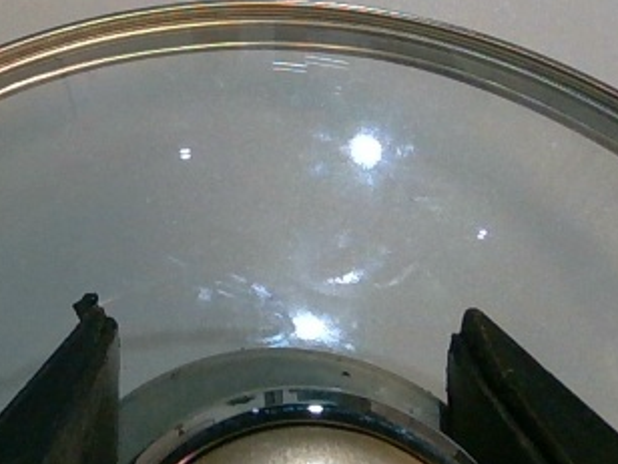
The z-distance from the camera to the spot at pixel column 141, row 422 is 83 millimetres.
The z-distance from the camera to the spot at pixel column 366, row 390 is 85 millimetres.
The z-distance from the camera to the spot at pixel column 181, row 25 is 166 millimetres.
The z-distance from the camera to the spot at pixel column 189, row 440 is 77 millimetres.
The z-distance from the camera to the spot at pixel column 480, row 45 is 172 millimetres.
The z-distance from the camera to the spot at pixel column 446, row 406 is 103 millimetres.
